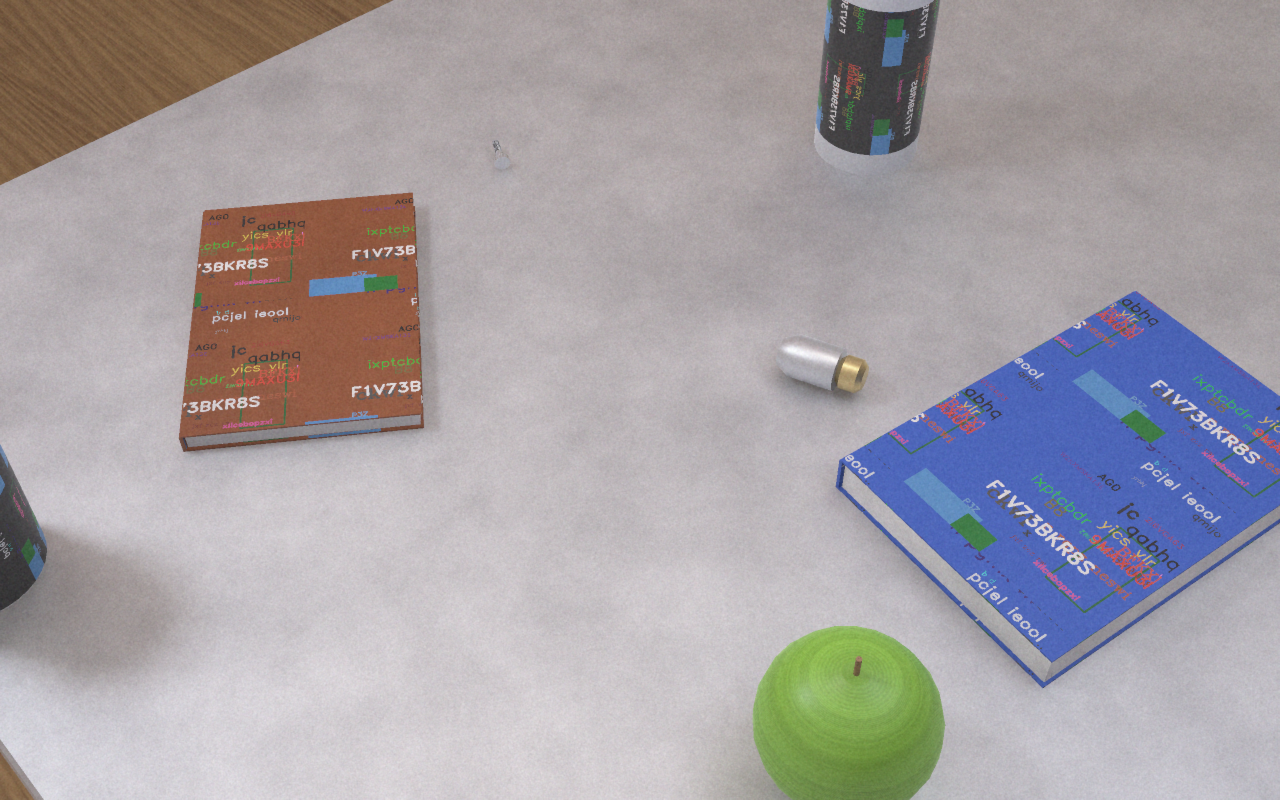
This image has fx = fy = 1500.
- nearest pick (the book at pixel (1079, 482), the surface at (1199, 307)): The book at pixel (1079, 482).
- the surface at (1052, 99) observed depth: 95 cm.
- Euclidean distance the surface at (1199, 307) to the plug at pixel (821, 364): 22 cm.
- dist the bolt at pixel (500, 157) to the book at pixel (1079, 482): 39 cm.
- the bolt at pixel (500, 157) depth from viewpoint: 90 cm.
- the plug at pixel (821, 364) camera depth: 77 cm.
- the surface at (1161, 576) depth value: 67 cm.
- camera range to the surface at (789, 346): 77 cm.
